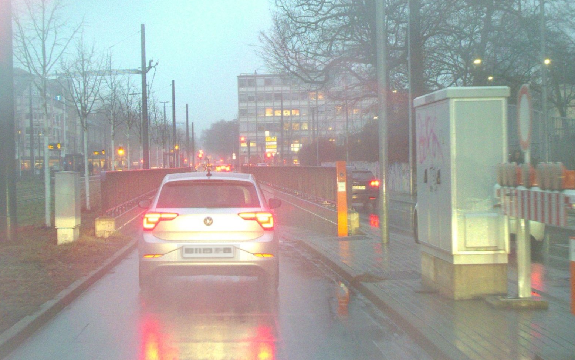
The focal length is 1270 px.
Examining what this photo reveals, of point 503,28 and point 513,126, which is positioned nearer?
point 503,28

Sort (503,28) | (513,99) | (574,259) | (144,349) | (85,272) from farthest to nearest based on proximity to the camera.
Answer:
(85,272)
(144,349)
(513,99)
(503,28)
(574,259)

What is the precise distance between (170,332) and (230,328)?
2.21 feet

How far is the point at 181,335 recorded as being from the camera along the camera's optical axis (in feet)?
46.8

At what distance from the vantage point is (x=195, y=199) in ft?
47.2

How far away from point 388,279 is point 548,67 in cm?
575

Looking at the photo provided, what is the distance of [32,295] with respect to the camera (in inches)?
545

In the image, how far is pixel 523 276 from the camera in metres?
12.5

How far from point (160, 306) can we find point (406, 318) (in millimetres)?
3290

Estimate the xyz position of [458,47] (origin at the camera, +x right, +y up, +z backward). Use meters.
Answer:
(1.49, 1.15, -11.09)

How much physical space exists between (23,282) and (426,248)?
5.40 m

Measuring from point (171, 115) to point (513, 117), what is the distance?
3864mm

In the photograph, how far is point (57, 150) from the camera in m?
29.2

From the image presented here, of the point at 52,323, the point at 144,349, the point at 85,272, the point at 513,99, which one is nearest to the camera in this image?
the point at 52,323

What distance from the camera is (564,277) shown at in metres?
10.2

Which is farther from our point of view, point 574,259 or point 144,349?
point 144,349

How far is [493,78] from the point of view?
36.4ft

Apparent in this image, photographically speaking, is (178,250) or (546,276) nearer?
(546,276)

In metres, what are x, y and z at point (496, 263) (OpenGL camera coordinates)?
(2.11, -0.83, -12.82)

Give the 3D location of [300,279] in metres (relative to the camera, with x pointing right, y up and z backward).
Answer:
(0.15, -1.12, -14.42)

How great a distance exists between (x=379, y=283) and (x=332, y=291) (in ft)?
3.70

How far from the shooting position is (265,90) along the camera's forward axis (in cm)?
1438

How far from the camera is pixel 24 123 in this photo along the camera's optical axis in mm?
25361
